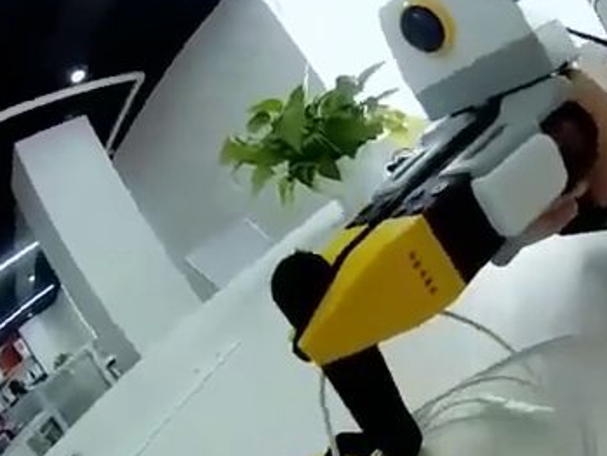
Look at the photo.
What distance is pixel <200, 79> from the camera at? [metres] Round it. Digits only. 2.8
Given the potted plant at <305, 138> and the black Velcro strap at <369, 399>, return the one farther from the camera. potted plant
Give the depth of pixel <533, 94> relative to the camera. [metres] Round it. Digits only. 0.1
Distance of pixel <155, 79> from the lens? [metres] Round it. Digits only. 3.0
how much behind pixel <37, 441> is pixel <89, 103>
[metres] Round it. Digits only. 1.4
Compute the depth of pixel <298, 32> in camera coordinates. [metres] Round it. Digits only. 2.3
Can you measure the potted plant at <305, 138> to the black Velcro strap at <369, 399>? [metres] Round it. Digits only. 0.7
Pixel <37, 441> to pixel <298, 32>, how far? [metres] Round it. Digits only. 3.0
